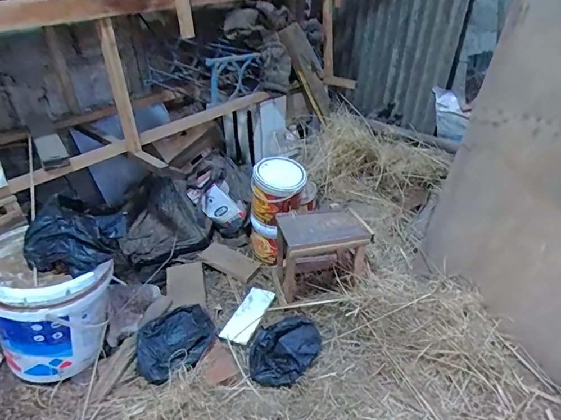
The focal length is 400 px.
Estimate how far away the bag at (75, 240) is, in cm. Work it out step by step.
Opposite edges: (29, 223), (115, 251)
Real span ≈ 22.1 cm
Span in the image = √((115 - 29)² + (251 - 223)²) = 90 px
Distance from the camera = focal length · real span / span in the image = 400 · 22.1 / 90 = 98.2 cm
